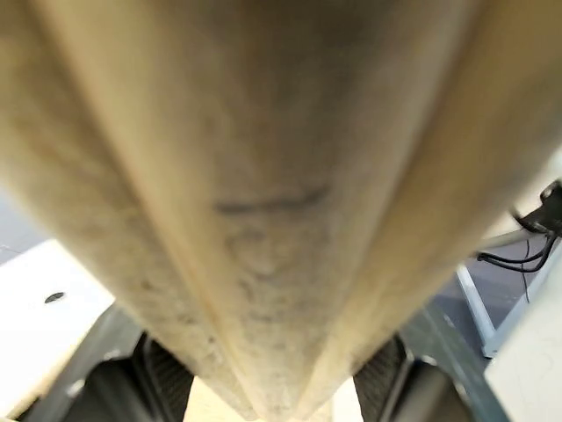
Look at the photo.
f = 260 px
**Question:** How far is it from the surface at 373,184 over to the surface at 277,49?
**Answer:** It comes to 2.1 centimeters.

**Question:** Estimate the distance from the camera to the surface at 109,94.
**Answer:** 3.3 centimeters from the camera.

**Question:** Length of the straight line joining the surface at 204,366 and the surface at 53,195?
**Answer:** The distance is about 4.8 centimeters.

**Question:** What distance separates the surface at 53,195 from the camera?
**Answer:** The camera is 3.9 centimeters from the surface at 53,195.

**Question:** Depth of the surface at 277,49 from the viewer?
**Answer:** The depth is 3.1 centimeters.

